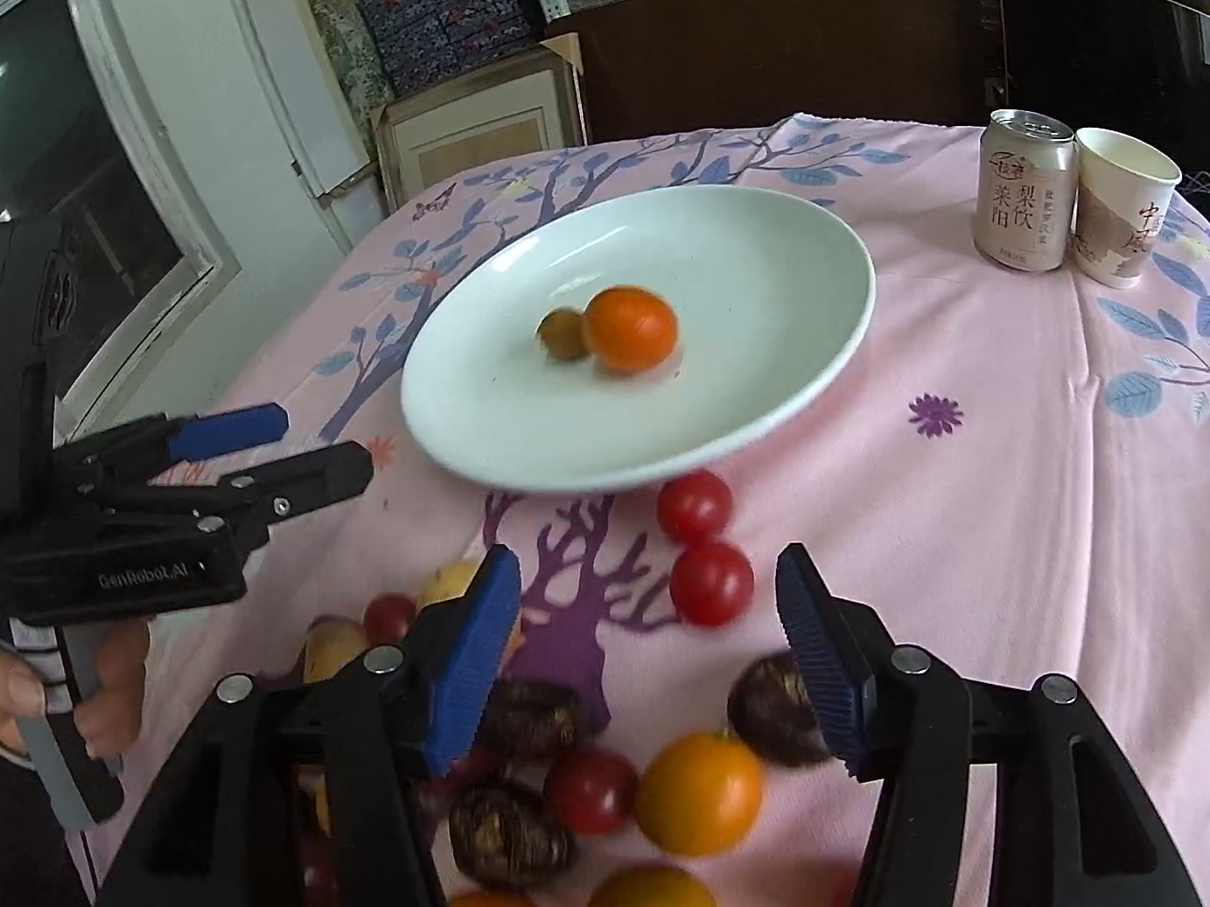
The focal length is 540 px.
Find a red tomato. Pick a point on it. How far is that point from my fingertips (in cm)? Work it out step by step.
Where the fingertips would meet: at (655, 567), depth ≈ 12.9 cm
Red tomato: at (712, 578), depth ≈ 17.2 cm
Ahead = object depth - fingertip depth = 17.2 - 12.9 = 4.3 cm
Right of the fingertips ≈ 1.9 cm
Down from the fingertips ≈ 1.6 cm
Total distance = sqrt(ahead^2 + right^2 + down^2) = sqrt(4.3^2 + 1.9^2 + 1.6^2) = 5.0 cm
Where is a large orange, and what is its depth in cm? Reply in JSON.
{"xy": [702, 791], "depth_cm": 12.0}
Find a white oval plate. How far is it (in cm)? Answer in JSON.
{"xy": [765, 278], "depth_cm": 29.6}
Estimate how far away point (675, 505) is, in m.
0.19
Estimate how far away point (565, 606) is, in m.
0.20
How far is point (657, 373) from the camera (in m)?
0.26
